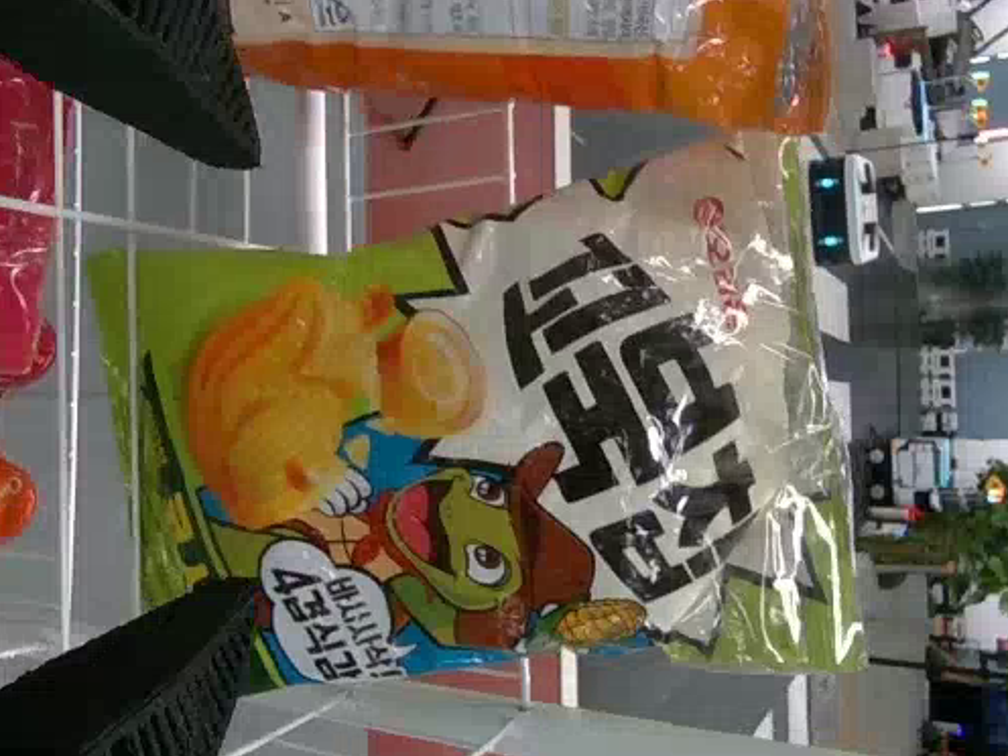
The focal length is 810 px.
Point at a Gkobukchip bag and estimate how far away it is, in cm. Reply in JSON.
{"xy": [515, 437], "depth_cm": 23.3}
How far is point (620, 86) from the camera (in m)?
0.23
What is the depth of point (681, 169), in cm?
25.3
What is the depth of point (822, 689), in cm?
534.3
